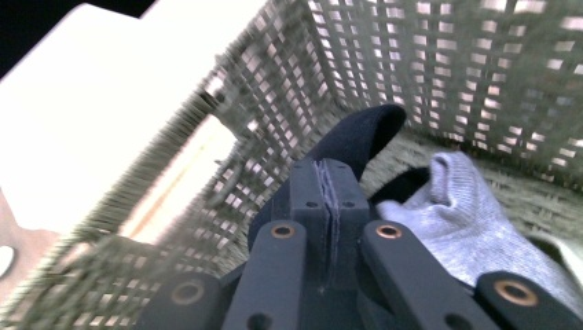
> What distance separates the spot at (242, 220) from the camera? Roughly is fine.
About 224mm
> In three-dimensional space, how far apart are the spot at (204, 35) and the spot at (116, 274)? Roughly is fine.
About 334mm
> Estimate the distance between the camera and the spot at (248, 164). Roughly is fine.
About 201mm
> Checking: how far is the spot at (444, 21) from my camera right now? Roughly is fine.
About 136mm
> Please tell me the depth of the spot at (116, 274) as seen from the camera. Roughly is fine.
About 157mm
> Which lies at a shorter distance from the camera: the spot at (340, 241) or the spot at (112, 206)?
The spot at (340, 241)
